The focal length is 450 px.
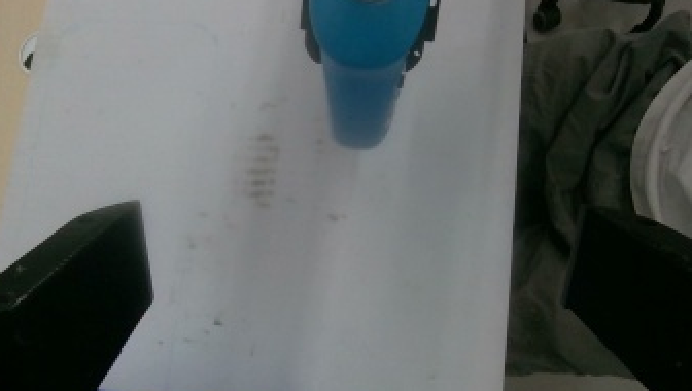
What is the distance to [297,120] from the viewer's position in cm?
43.9

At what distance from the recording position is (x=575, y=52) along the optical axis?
540 mm

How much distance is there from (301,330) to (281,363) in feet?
0.11

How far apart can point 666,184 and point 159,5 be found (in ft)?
1.83

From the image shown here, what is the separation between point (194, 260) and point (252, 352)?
10.2 cm

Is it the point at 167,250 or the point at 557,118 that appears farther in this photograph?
the point at 557,118

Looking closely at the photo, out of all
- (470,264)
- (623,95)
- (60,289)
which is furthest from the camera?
(623,95)

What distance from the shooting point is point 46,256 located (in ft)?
0.22

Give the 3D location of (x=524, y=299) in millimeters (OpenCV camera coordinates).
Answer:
(191, 113, 495)

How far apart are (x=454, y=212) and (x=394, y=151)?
0.262 feet

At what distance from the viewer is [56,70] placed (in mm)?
457

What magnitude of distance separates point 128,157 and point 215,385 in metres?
0.24

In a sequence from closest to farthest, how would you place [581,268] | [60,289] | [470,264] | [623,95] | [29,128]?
[60,289] → [581,268] → [470,264] → [29,128] → [623,95]

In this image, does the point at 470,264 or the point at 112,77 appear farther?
the point at 112,77

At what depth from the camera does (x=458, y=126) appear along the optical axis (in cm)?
43.4

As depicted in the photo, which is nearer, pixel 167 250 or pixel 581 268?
pixel 581 268

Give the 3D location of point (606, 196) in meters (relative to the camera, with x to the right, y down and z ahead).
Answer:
(0.288, 0.002, 0.518)

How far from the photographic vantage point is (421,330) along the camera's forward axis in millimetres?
401

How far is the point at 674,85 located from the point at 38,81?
683 millimetres

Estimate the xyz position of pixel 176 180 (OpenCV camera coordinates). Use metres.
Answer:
(-0.169, -0.015, 0.432)

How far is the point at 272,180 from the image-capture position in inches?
16.89

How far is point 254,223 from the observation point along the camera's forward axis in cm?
42.2

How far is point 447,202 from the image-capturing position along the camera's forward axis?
1.383 ft
